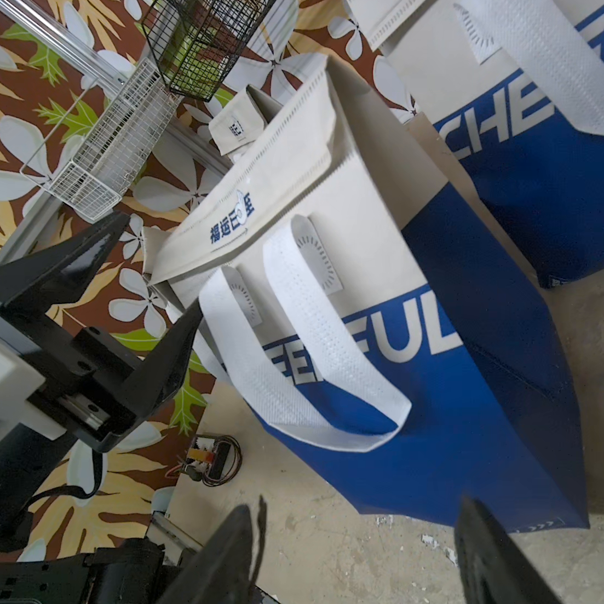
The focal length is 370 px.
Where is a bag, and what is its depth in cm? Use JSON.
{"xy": [380, 332], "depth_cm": 15.4}
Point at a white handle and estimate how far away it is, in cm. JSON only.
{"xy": [516, 15], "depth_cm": 17.5}
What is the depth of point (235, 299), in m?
0.19
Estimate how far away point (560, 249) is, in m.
0.29
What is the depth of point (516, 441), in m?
0.16
